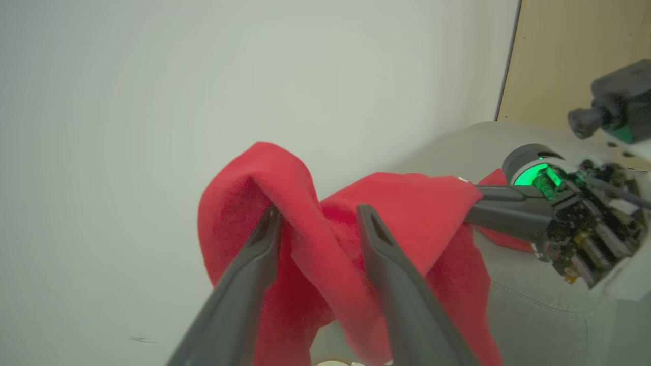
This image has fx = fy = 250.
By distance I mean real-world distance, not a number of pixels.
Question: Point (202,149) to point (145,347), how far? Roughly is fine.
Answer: Around 45 centimetres.

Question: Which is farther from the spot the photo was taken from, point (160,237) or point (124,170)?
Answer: Point (160,237).

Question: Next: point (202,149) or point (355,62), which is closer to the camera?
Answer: Point (202,149).

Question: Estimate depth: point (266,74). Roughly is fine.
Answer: Around 51 centimetres.

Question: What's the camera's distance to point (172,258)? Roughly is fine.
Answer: Around 50 centimetres.

